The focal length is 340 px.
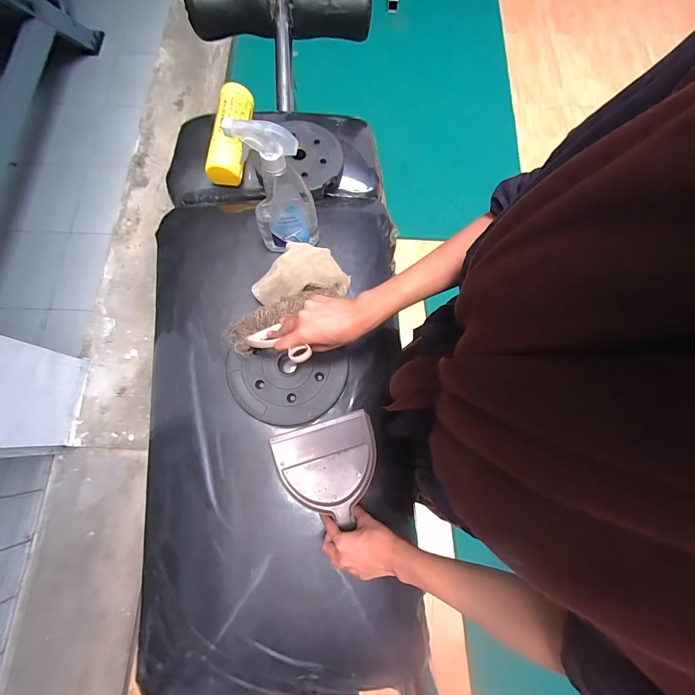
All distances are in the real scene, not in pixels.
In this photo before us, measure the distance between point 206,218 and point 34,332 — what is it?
1.253 m

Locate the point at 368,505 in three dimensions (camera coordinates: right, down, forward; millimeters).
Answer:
(33, 251, 537)

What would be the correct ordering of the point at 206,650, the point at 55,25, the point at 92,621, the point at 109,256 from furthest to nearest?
the point at 55,25 → the point at 109,256 → the point at 92,621 → the point at 206,650

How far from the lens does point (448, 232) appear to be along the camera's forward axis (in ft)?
4.931

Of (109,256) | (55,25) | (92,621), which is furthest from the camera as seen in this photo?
(55,25)

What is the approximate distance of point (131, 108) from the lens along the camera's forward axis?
1586 mm

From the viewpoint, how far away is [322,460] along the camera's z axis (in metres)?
0.538

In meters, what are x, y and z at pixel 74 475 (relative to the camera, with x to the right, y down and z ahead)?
(-0.879, 0.411, 1.084)

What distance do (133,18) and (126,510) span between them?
1.992 metres

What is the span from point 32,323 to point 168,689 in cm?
143.1

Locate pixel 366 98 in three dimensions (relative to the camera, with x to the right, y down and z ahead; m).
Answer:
(0.087, -1.139, 1.539)

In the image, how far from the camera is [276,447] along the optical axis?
1.738 ft

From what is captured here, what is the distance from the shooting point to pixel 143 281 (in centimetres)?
118.6

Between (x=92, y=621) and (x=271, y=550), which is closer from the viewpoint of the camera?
(x=271, y=550)

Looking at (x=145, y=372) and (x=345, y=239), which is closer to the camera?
(x=345, y=239)

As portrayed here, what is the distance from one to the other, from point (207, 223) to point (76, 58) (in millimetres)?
1720

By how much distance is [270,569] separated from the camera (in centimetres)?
50.4

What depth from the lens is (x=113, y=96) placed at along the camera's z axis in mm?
1561

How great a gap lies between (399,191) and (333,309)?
4.266 ft

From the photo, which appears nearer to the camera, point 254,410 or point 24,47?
point 254,410

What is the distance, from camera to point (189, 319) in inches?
22.60

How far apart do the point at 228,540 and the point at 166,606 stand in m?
0.142

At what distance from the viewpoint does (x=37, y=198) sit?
4.809ft
